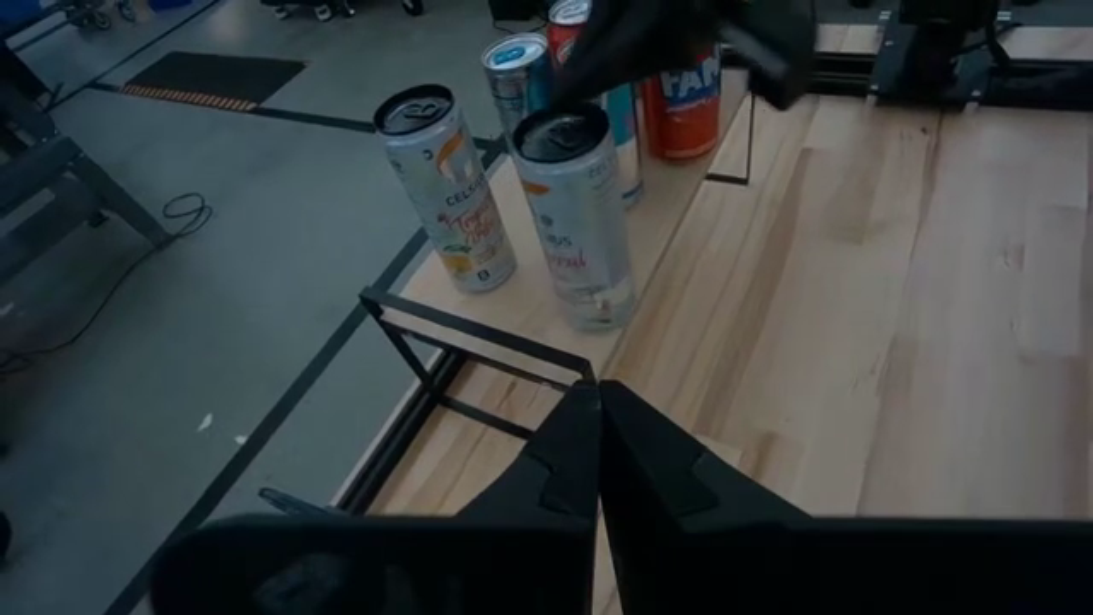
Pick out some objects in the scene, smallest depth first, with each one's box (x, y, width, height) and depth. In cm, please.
- white Celsius can: [512, 102, 123, 228], 29.8 cm
- white Celsius can: [374, 85, 142, 207], 34.2 cm
- black wire frame: [335, 285, 261, 229], 56.1 cm
- black floor mat: [123, 51, 183, 60], 332.3 cm

